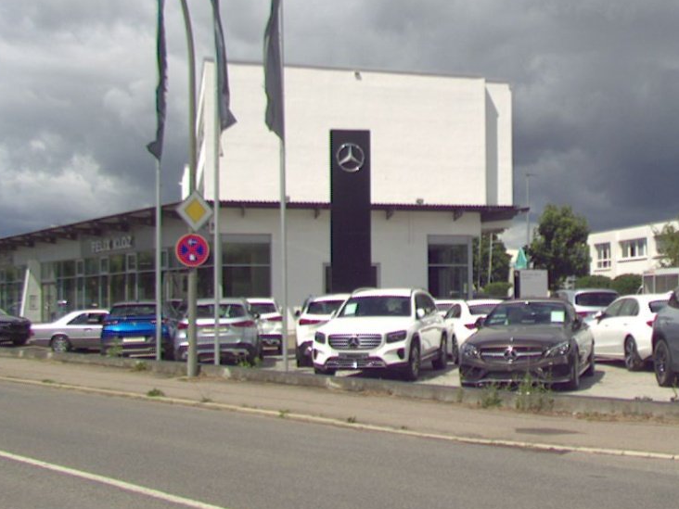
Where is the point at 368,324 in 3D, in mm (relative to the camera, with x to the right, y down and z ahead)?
(542, 1214, 16341)

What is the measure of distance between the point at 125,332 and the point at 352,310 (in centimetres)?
853

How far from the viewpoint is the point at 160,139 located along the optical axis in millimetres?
22051

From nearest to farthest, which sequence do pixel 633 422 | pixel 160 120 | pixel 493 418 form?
pixel 633 422 → pixel 493 418 → pixel 160 120

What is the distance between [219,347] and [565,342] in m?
9.38

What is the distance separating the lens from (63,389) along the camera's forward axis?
1723cm

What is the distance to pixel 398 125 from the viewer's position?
40.0 m

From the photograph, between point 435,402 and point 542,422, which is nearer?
point 542,422

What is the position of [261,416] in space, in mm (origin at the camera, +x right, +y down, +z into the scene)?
(-1020, 2129, 12665)

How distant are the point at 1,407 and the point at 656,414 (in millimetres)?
9565

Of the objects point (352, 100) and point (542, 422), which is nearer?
point (542, 422)

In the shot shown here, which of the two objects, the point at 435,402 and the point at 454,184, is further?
the point at 454,184

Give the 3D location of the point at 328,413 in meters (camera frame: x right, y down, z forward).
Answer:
(-0.11, 2.10, 12.61)

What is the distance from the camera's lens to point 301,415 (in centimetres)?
1243

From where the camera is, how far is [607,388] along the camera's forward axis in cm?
1402

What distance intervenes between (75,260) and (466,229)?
22.7 metres

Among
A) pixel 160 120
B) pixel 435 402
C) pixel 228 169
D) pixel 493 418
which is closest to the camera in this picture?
pixel 493 418

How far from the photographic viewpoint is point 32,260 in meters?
57.9

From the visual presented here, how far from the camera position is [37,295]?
5723cm

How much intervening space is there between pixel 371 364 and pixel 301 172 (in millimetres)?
23824

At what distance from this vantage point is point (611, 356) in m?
18.0

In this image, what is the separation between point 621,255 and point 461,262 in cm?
3236

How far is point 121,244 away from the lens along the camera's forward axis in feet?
151
